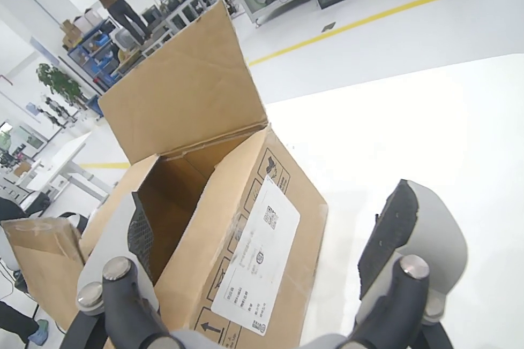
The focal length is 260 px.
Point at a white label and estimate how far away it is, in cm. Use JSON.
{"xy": [246, 294], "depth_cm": 21.4}
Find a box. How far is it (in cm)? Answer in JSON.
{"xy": [187, 118], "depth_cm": 30.9}
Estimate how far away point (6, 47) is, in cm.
494.9
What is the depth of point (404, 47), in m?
1.486
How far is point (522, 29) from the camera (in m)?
1.076
